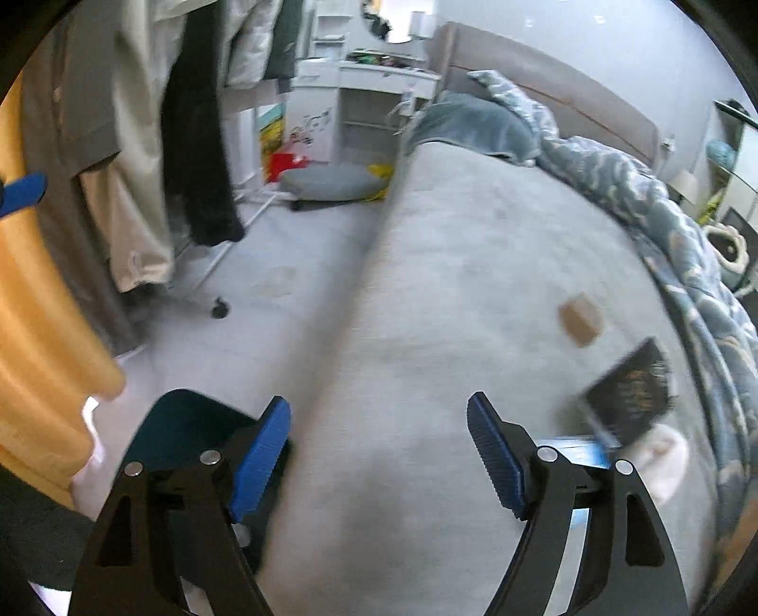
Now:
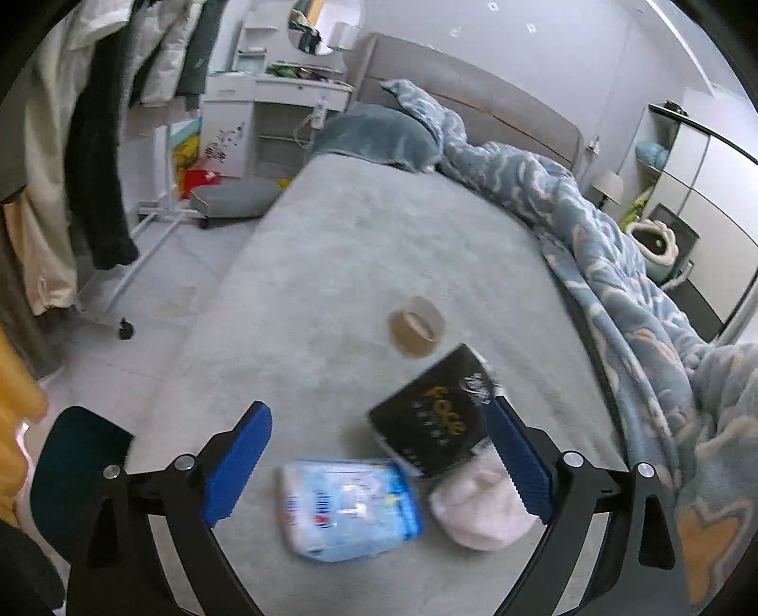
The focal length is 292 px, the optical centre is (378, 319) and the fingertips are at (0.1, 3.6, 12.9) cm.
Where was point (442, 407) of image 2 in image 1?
[636, 387]
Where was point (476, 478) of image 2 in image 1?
[651, 448]
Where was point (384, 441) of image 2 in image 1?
[594, 418]
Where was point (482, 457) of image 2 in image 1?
[655, 431]
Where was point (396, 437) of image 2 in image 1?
[604, 414]
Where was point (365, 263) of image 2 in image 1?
[519, 255]
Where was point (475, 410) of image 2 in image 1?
[659, 390]
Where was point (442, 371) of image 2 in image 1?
[638, 358]
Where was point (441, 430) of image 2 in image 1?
[635, 407]
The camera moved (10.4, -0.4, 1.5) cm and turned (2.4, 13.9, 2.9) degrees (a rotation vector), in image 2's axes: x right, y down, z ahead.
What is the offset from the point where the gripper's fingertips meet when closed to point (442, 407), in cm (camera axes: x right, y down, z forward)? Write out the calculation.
Match in image 1: (636, 387)
Lens distortion: too large to triangulate
Depth by eye: about 15.2 cm
Right of the camera: about 3.5 cm
Down from the camera: about 4.8 cm
From the fingertips = (right, down, depth) - fingertips = (3.5, 4.8, 15.2) - (0.1, 3.6, 12.9) = (3.4, 1.2, 2.3) cm
Between the fingers? no
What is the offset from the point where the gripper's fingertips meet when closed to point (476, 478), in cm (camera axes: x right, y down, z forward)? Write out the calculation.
Match in image 1: (651, 448)
Lens distortion: too large to triangulate
Depth by eye: about 13.9 cm
Right of the camera: about 5.5 cm
Down from the camera: about 9.0 cm
From the fingertips = (right, down, depth) - fingertips = (5.5, 9.0, 13.9) - (0.1, 3.6, 12.9) = (5.4, 5.4, 1.0) cm
Between the fingers? no
